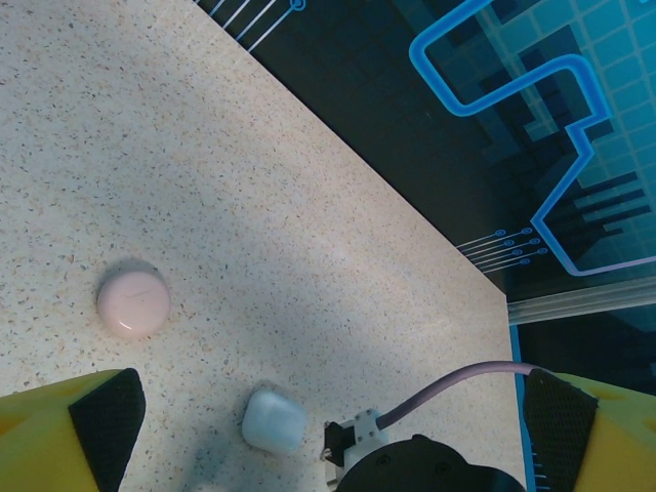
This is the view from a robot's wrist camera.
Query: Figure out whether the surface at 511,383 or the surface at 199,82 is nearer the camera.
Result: The surface at 199,82 sits closer.
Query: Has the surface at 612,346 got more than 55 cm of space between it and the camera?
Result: Yes.
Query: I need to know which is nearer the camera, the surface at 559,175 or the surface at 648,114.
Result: The surface at 648,114 is closer to the camera.
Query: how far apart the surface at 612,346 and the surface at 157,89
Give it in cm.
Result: That's roughly 87.7 cm.
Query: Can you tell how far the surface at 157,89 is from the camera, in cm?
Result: It's about 36.5 cm away.
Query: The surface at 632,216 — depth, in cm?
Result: Close to 62.8 cm.
